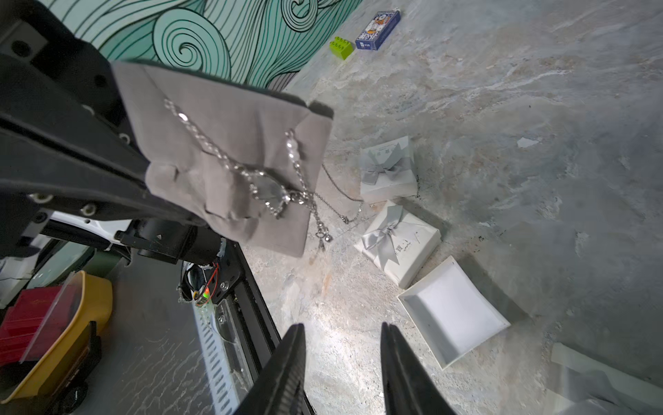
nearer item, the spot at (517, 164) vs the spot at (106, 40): the spot at (517, 164)
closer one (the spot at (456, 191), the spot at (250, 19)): the spot at (456, 191)
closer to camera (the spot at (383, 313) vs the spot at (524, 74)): the spot at (383, 313)
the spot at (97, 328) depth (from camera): 50.5 cm
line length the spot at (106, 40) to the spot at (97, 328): 55.4 cm
